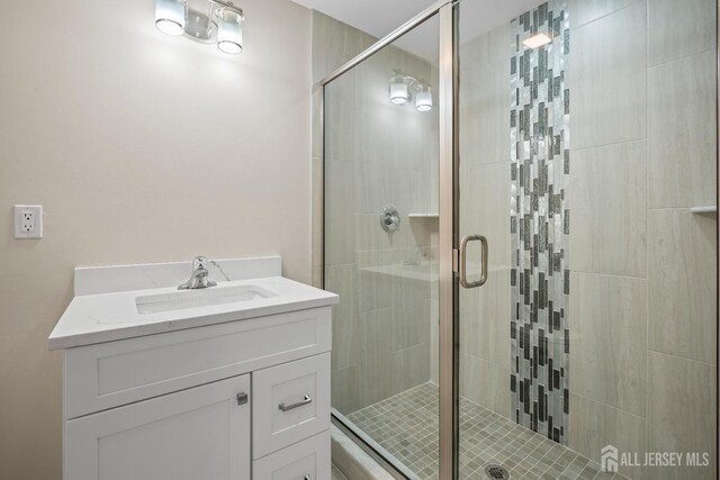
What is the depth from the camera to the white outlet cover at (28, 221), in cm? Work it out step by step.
Edges: (28, 204), (28, 239)
Physical size across the view: about 11.8 cm
Apparent size = 239 - 204 = 35 px
Focal length: about 360 px
Distance = focal length * physical size / apparent size = 360 * 11.8 / 35 = 121.4 cm
